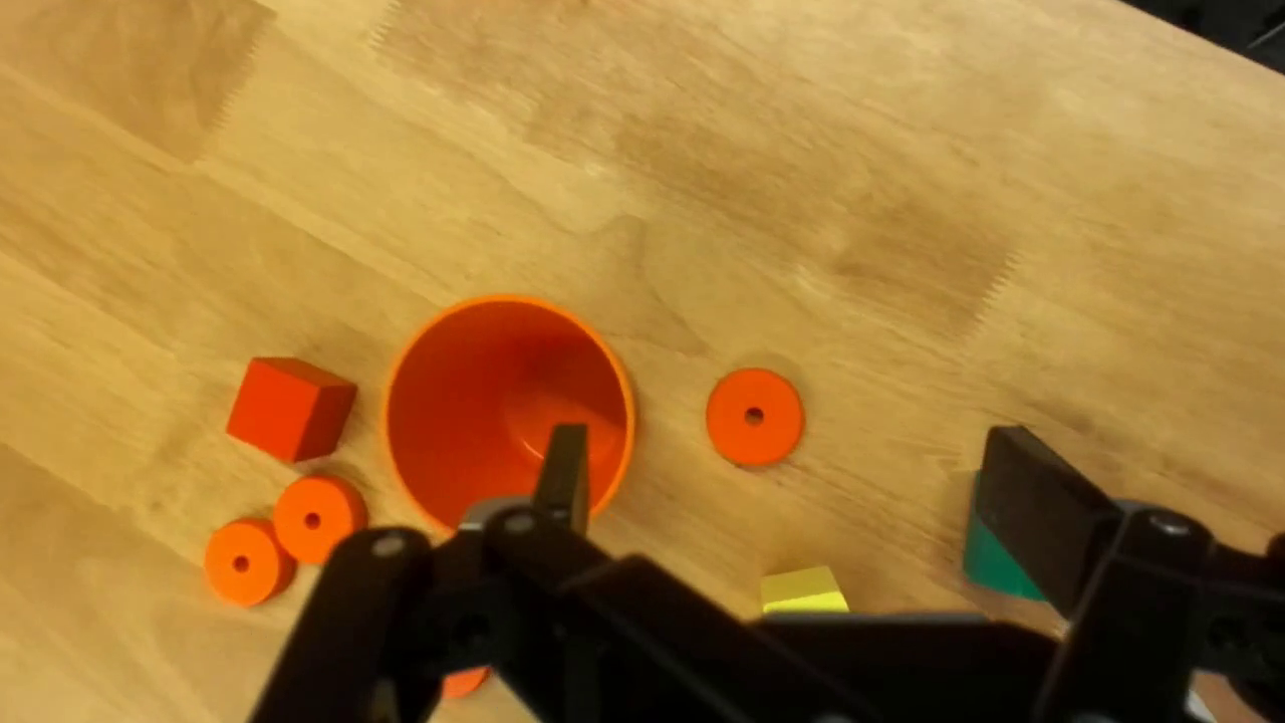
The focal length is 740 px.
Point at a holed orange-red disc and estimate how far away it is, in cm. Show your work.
Location: (756, 408)
Endpoints: (706, 417), (803, 417)
Size in the image = 803 - 706 = 97 px
Physical size ~ 3.7 cm
Distance from the camera = focal length * physical size / size in the image = 740 * 3.7 / 97 = 28.2 cm
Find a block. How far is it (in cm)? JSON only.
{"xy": [292, 408], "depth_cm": 28.6}
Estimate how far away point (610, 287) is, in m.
0.299
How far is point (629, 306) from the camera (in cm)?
29.8
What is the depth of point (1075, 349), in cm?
27.7
